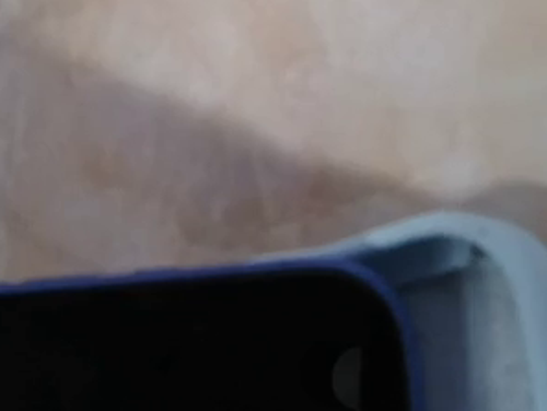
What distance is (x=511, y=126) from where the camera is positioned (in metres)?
0.124

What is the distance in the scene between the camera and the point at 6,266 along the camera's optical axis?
0.215 metres

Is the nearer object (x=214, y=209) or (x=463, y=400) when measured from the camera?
(x=463, y=400)

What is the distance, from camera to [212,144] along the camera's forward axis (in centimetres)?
16.6

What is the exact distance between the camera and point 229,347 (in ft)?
0.396

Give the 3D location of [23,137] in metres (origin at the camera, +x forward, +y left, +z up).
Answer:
(0.215, 0.059, 0.016)

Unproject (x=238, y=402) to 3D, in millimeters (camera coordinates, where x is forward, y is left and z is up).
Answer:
(120, 4, -25)

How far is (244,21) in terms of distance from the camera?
16.3 cm

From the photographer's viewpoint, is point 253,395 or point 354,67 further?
point 354,67

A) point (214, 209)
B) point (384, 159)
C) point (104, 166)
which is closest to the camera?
point (384, 159)

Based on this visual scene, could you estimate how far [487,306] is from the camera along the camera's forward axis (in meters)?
0.122

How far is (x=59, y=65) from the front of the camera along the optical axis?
0.679 feet

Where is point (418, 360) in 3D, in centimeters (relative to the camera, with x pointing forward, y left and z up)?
(11.7, -1.8, -1.9)

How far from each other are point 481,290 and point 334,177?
1.30 inches

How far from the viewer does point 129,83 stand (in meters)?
0.186

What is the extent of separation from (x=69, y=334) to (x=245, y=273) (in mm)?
26

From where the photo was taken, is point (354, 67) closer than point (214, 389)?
No

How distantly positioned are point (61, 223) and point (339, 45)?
82 mm

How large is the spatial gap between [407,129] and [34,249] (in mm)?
104

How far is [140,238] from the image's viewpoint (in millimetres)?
179

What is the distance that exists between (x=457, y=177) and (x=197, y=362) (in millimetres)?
43

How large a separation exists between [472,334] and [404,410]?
0.015 m

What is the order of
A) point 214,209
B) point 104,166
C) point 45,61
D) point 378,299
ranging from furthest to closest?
point 45,61, point 104,166, point 214,209, point 378,299
